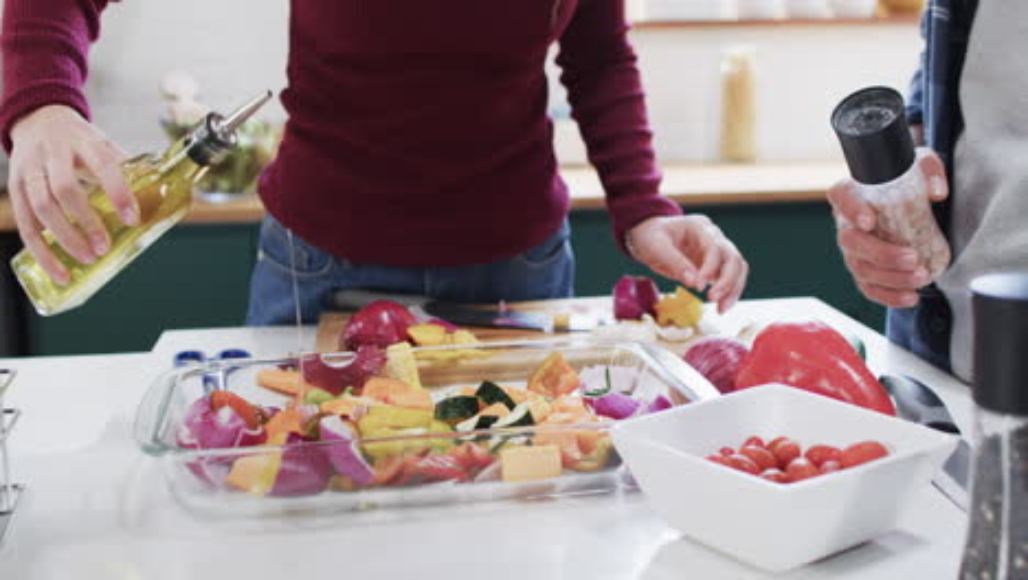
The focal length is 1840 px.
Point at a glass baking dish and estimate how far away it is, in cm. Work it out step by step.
Position in the image: (411, 449)
Opposite edges: (148, 453), (714, 396)
Span in the image = √((714 - 148)² + (453 - 396)²) = 569 px
Actual span ≈ 33.8 cm
Depth = focal length × actual span / span in the image = 1840 × 33.8 / 569 = 109.3 cm
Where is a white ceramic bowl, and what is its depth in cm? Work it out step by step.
Position in the image: (767, 504)
Opposite edges: (631, 469), (930, 477)
Span in the image = √((930 - 631)² + (477 - 469)²) = 299 px
Actual span ≈ 16.4 cm
Depth = focal length × actual span / span in the image = 1840 × 16.4 / 299 = 100.9 cm
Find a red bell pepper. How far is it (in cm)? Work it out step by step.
Position in the image: (813, 365)
Opposite edges: (754, 346), (888, 394)
Span in the image = √((888 - 754)² + (394 - 346)²) = 142 px
Actual span ≈ 9.1 cm
Depth = focal length × actual span / span in the image = 1840 × 9.1 / 142 = 117.9 cm
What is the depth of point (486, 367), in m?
1.266
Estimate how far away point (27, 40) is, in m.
1.290
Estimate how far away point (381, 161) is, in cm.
151.8
